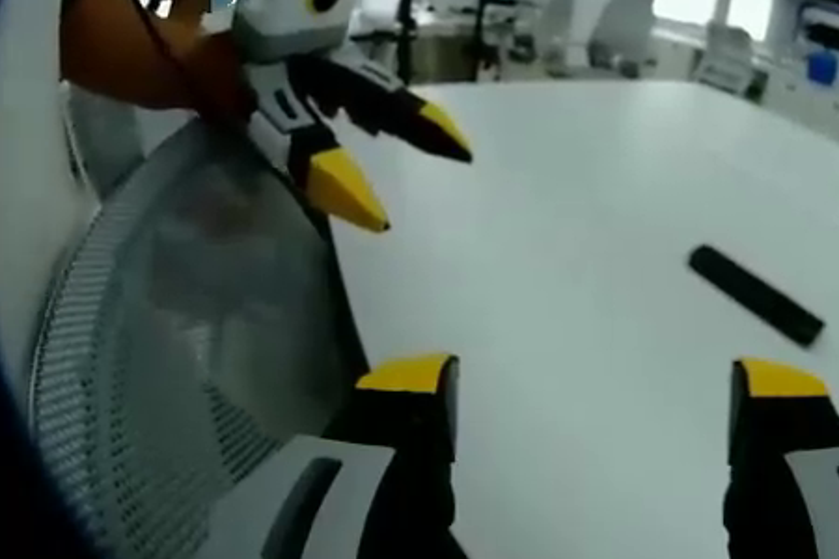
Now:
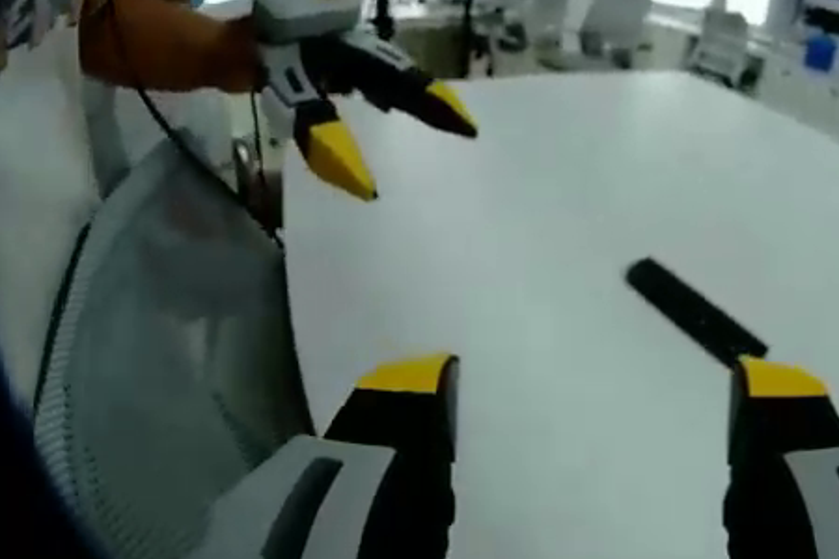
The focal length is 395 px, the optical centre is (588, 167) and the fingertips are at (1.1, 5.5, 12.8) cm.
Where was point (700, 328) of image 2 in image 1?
[762, 307]
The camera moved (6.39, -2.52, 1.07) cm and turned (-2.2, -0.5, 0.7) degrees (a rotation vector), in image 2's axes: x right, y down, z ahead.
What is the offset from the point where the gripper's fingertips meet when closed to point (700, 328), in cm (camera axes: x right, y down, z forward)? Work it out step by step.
In image 1: (762, 307)
Lens distortion: too large to triangulate
Depth by eye ≈ 30.1 cm
Right of the camera ≈ 9.3 cm
Down from the camera ≈ 13.5 cm
From the fingertips = (right, down, depth) - fingertips = (9.3, 13.5, 30.1) - (1.1, 5.5, 12.8) = (8.2, 8.0, 17.3) cm
Would closing now pinch that exact spot? no
